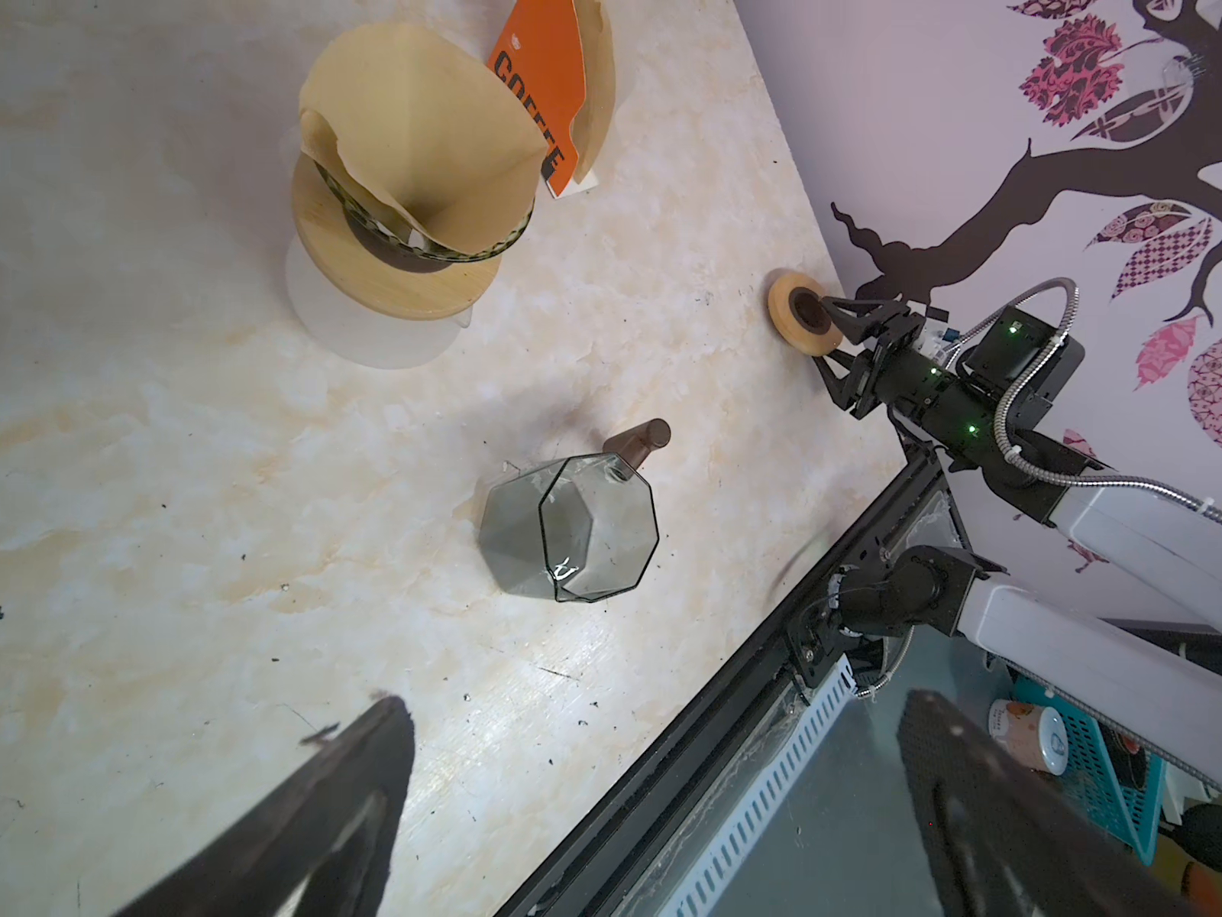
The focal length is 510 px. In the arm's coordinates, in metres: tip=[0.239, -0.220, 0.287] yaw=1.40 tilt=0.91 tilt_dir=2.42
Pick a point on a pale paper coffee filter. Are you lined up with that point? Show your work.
Pale paper coffee filter: pixel (430, 138)
Spot straight below the gripper: (394, 636)
Offset right in the image: about -0.031 m (measured parallel to the ground, though from here the point appears right of the landing spot)
Offset up in the image: about 0.227 m
Image right, in the arm's axes = (cos(yaw), sin(yaw)) = (cos(1.40), sin(1.40)) = (0.170, 0.985)
Image up, in the arm's axes = (-sin(yaw), cos(yaw)) = (-0.985, 0.170)
Move = offset right * image right + offset up * image up = -0.031 * (0.170, 0.985) + 0.227 * (-0.985, 0.170) = (-0.229, 0.008) m
New position = tip + move = (0.239, -0.220) + (-0.229, 0.008) = (0.010, -0.212) m
Length of the move = sqrt((-0.229)^2 + 0.008^2) = 0.229 m
Lined up (within 0.02 m)? 0.229 >= 0.02, so no
